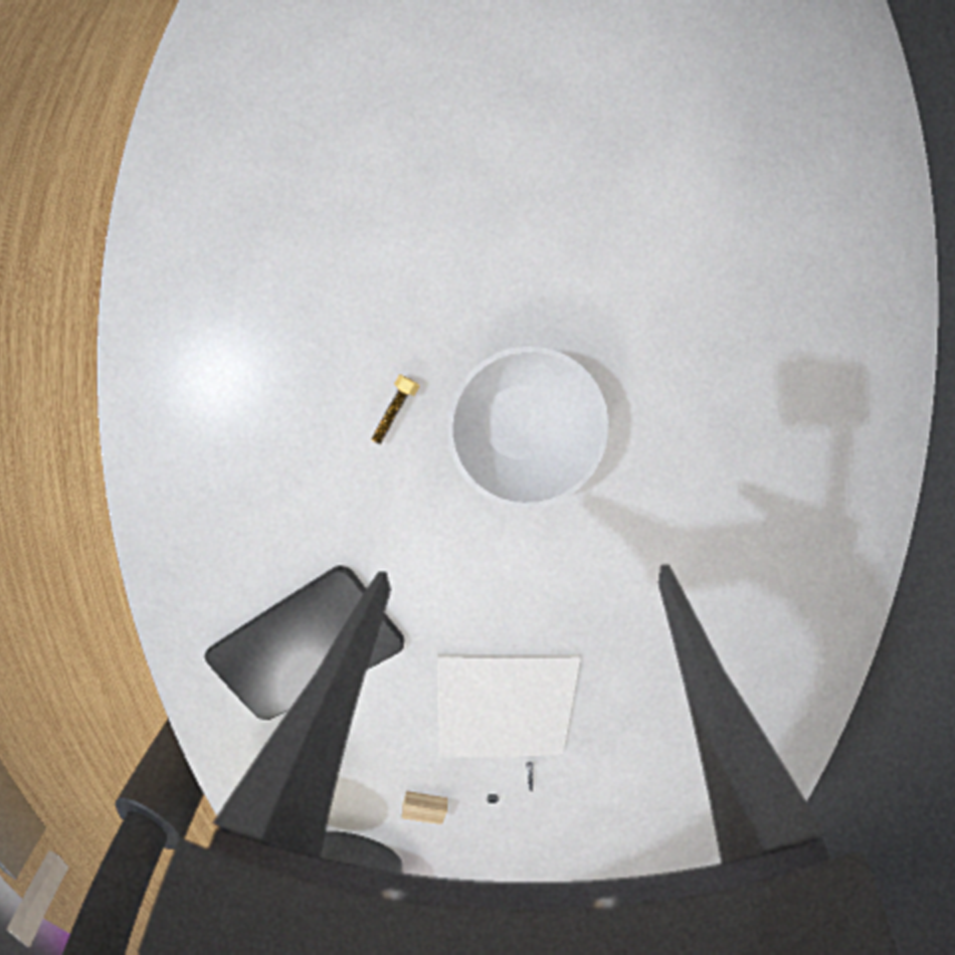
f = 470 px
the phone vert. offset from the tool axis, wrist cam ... Down 132 mm.
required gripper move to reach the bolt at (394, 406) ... Left 78 mm / up 15 mm / forward 133 mm.
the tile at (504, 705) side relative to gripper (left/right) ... Left.
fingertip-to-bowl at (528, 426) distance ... 147 mm.
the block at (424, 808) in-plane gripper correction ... Left 94 mm / down 300 mm.
